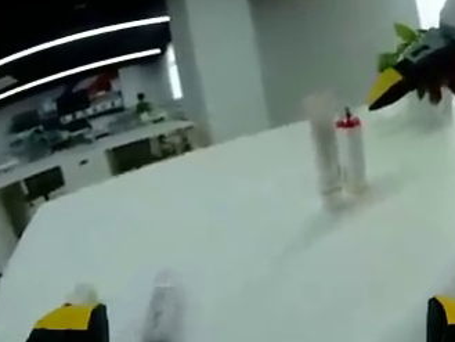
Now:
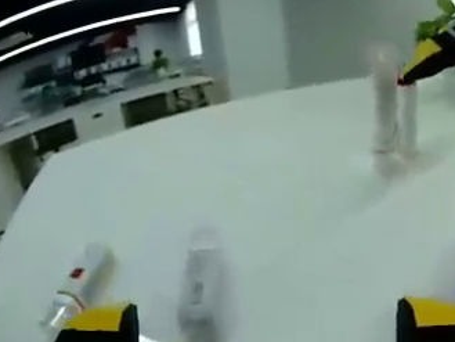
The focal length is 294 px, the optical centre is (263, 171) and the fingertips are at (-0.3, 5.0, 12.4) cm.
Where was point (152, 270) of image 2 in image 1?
[127, 304]
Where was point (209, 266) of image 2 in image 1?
[166, 299]
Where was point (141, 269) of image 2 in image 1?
[119, 303]
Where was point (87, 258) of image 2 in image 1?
[76, 295]
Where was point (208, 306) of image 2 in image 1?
[165, 330]
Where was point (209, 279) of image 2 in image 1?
[166, 309]
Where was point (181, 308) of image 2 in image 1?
[145, 331]
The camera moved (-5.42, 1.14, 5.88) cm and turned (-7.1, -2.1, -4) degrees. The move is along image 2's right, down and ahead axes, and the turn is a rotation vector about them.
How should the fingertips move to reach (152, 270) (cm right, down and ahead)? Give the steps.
Match in image 1: (127, 304)
Lens distortion: too large to triangulate
Estimated depth ≈ 28.0 cm
Right of the camera ≈ -11.6 cm
Down from the camera ≈ 10.4 cm
From the fingertips = (right, down, depth) - fingertips = (-11.6, 10.4, 28.0) - (-0.3, 5.0, 12.4) = (-11.3, 5.4, 15.6) cm
If I closed now, would that point be between the fingertips? no
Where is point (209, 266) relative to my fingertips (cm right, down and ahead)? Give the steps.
Match in image 1: (166, 299)
Lens distortion: too large to triangulate
Estimated depth ≈ 24.0 cm
Right of the camera ≈ -4.7 cm
Down from the camera ≈ 8.2 cm
From the fingertips = (right, down, depth) - fingertips = (-4.7, 8.2, 24.0) - (-0.3, 5.0, 12.4) = (-4.4, 3.2, 11.6) cm
If I closed now, would that point be between the fingertips? no
